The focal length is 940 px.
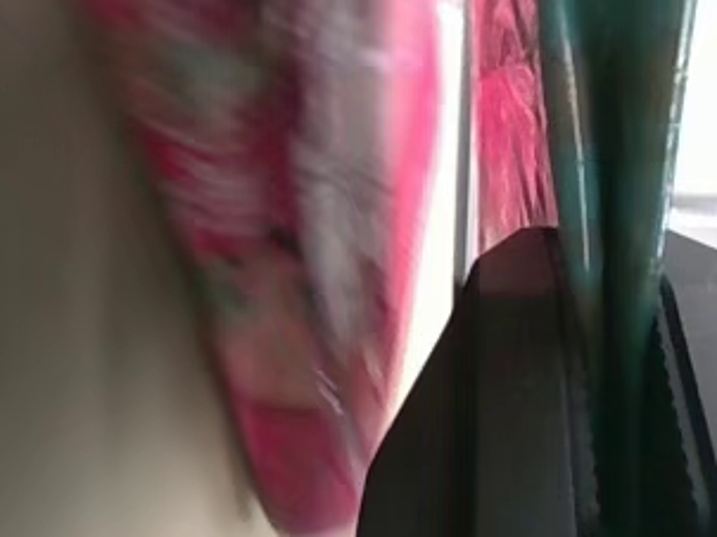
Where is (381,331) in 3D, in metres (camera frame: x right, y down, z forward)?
(0.004, 0.011, 0.167)

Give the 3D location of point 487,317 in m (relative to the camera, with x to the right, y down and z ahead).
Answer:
(0.010, 0.004, 0.072)

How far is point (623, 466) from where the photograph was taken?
0.07 m

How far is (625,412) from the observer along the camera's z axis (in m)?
0.07

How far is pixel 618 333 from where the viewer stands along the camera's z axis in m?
0.07

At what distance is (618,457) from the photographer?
7.3 centimetres

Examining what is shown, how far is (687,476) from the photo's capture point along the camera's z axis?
0.203ft

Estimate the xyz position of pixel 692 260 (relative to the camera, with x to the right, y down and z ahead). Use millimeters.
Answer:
(27, -1, 74)

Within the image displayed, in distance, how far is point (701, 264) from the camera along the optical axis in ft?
0.24

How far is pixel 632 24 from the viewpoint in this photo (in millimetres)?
62

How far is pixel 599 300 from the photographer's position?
0.07m

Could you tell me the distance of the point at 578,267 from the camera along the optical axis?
6.9cm
